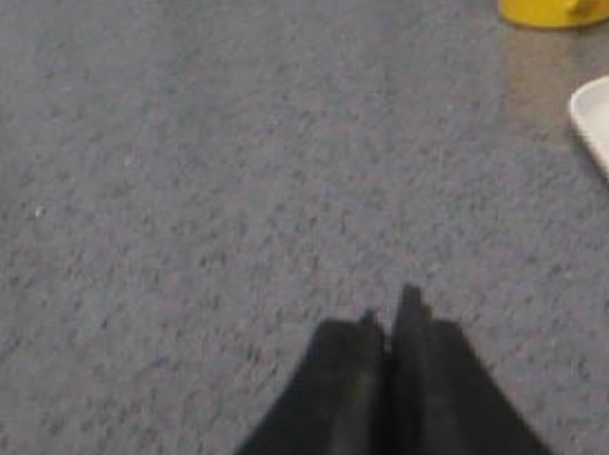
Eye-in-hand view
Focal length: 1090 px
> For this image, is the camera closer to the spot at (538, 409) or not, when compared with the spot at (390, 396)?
Nope
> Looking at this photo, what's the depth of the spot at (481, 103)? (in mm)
Around 501 millimeters.
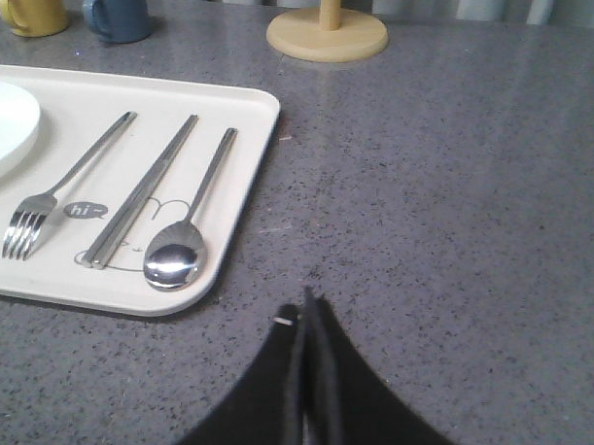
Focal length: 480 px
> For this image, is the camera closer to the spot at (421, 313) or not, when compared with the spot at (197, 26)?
Yep
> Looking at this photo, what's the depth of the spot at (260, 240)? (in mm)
Around 327 millimeters.
